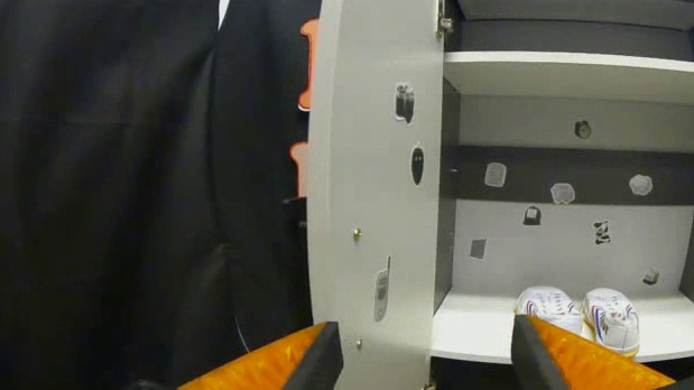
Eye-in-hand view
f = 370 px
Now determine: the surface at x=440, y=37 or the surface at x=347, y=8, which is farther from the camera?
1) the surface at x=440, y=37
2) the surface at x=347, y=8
1) the surface at x=440, y=37
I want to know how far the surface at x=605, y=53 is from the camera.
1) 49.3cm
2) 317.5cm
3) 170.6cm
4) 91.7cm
1) 49.3cm
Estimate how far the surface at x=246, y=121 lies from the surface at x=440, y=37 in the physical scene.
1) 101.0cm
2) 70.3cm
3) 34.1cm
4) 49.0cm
2) 70.3cm
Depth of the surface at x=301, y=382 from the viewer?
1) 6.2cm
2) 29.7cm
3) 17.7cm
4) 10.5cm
4) 10.5cm
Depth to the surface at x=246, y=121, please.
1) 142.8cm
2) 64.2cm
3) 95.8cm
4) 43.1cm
3) 95.8cm
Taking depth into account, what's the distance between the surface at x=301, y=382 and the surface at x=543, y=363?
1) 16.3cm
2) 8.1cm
2) 8.1cm
